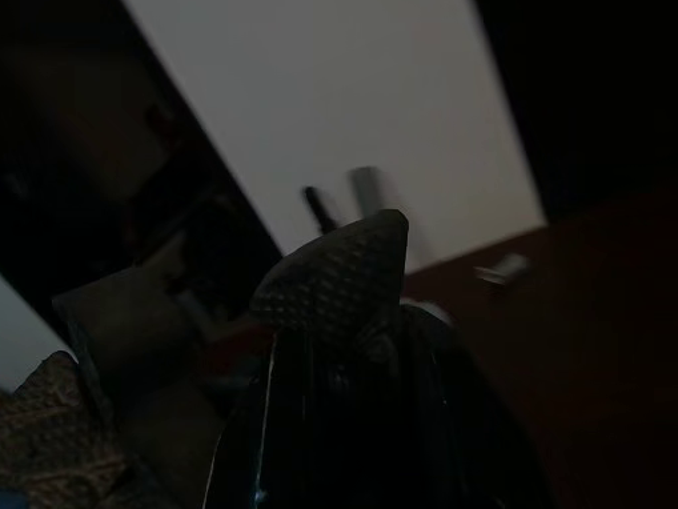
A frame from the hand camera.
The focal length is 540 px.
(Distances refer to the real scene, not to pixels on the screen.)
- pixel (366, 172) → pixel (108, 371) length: 426 mm
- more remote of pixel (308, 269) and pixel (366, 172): Pixel (366, 172)
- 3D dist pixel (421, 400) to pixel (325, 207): 472 mm
